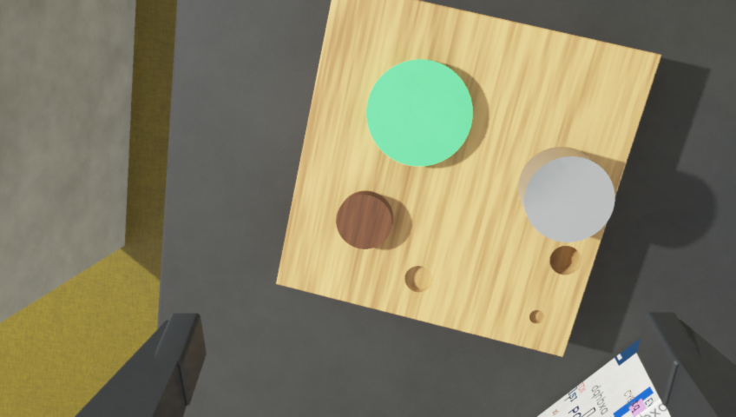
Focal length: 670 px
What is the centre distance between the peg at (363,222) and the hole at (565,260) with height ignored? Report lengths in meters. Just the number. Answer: 0.098
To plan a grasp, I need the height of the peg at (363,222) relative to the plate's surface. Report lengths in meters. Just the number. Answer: 0.009
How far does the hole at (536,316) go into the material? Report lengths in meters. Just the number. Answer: 0.003
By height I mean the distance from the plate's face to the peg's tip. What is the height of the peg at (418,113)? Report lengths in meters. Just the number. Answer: 0.008
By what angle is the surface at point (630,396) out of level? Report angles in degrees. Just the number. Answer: 90
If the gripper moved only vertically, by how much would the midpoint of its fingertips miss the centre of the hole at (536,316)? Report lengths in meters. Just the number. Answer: 0.085
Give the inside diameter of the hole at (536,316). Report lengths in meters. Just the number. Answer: 0.007
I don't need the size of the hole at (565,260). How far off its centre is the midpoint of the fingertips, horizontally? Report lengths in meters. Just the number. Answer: 0.073
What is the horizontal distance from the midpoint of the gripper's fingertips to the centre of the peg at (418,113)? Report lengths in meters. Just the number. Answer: 0.033
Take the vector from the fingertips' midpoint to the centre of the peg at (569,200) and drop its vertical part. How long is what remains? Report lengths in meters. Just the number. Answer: 0.057
